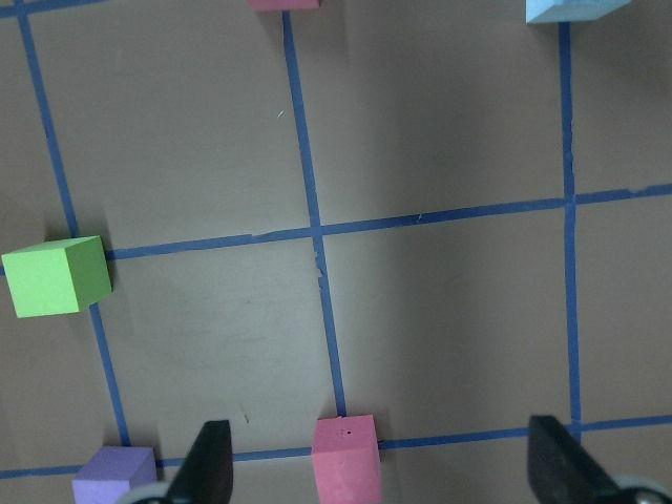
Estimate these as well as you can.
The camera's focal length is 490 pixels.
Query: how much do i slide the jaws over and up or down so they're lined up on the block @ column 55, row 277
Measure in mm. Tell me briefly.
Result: 267 millimeters left and 5 millimeters up in the tool frame.
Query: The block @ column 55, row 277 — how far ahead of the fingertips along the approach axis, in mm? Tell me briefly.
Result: 273 millimeters from the fingertips.
